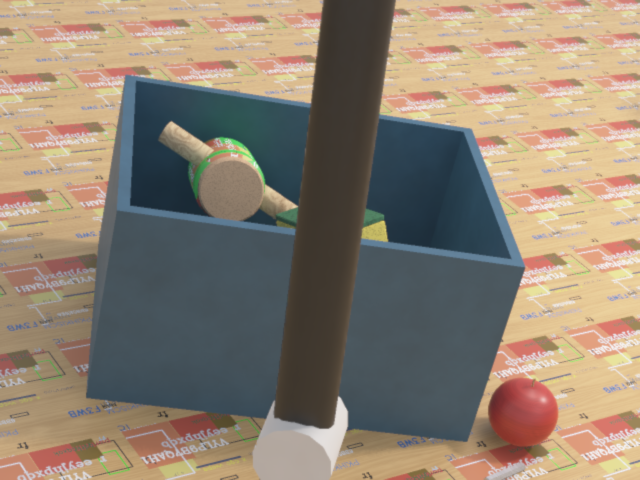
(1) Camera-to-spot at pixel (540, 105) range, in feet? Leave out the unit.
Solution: 7.7
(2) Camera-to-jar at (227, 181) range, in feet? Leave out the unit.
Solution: 5.0
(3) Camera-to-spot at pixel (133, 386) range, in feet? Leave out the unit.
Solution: 4.8
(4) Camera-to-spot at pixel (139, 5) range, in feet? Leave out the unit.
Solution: 7.7
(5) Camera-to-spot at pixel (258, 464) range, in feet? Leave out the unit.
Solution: 3.7
